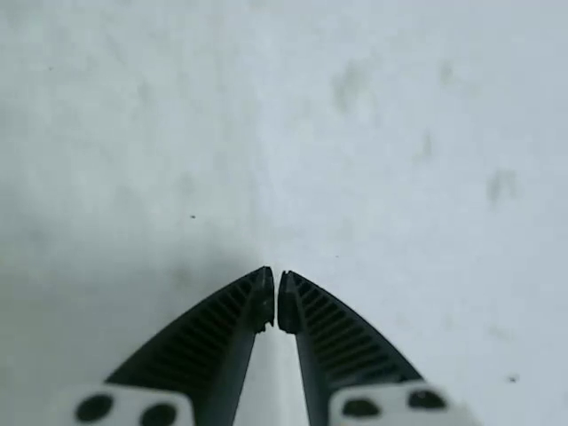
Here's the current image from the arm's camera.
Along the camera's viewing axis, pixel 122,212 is 12.8 cm out.
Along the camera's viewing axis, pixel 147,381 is 8.4 cm out.
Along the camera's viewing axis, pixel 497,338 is 16.4 cm out.
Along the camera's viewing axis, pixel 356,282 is 14.9 cm out.
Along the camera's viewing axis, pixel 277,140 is 14.4 cm out.
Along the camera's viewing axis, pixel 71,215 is 12.4 cm out.
